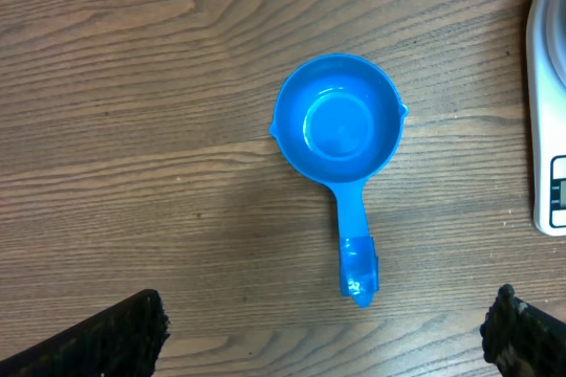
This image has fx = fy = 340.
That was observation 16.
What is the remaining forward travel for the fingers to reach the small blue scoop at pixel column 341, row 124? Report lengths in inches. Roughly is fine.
The small blue scoop at pixel column 341, row 124 is 8 inches ahead.
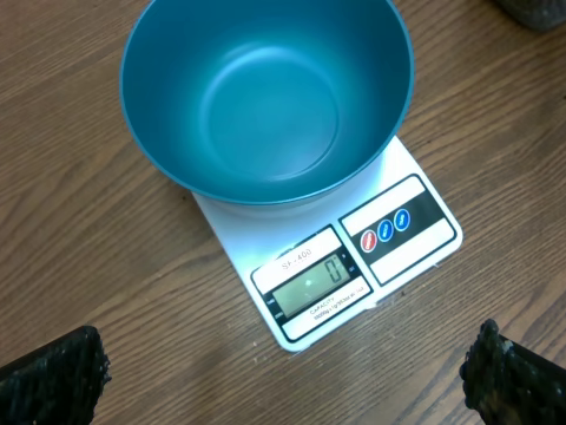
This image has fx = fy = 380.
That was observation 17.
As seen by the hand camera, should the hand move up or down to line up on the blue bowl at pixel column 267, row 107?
Shift up, then it points at the blue bowl at pixel column 267, row 107.
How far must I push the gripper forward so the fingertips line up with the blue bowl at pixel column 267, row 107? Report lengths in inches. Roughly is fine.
8 inches forward.
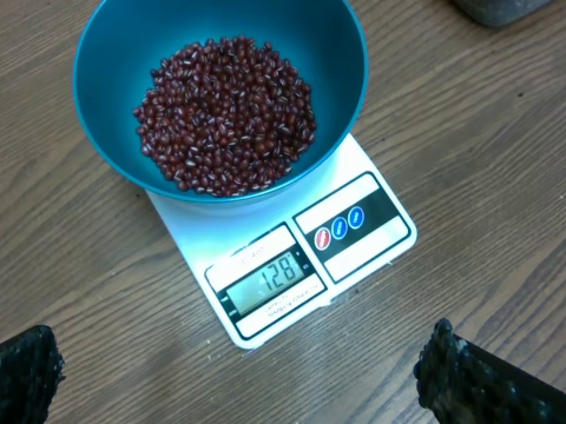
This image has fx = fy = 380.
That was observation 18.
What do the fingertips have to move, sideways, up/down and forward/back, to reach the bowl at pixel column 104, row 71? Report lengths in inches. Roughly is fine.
4 inches to the left, 2 inches up and 7 inches forward in the hand's frame.
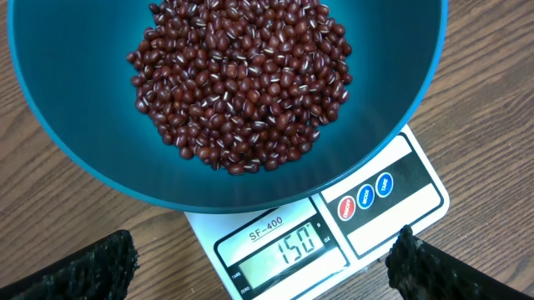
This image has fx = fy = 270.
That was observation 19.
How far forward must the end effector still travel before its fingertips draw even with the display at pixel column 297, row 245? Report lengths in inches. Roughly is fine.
The display at pixel column 297, row 245: 2 inches.
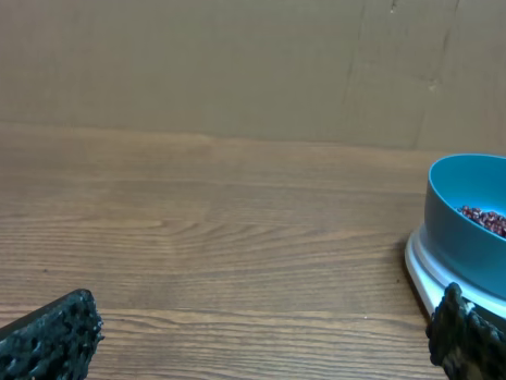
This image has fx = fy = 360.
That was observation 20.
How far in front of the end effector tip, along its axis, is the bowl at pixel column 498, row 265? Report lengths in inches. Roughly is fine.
5 inches forward.
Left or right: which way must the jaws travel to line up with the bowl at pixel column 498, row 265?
Right, no doubt.
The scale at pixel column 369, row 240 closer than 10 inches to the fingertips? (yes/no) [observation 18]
yes
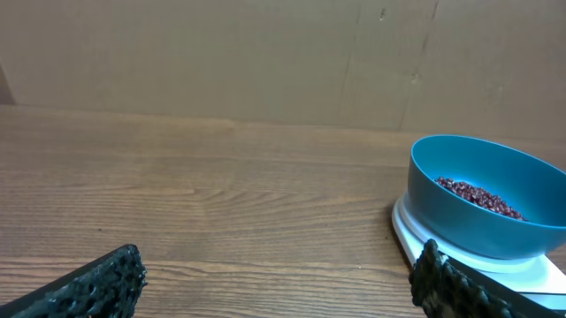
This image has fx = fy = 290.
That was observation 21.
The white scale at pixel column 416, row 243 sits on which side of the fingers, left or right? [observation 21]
right
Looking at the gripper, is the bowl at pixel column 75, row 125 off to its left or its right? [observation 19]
Left, I think.
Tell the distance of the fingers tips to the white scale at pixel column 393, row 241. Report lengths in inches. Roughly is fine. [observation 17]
roughly 7 inches
